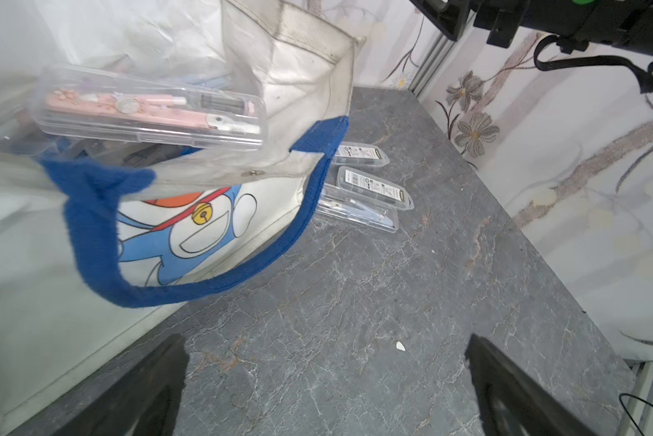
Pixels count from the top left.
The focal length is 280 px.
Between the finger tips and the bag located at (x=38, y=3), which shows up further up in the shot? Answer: the bag located at (x=38, y=3)
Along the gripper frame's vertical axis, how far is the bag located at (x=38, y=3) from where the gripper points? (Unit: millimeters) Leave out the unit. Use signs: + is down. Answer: -111
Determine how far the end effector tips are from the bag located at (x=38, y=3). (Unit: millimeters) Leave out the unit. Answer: 317
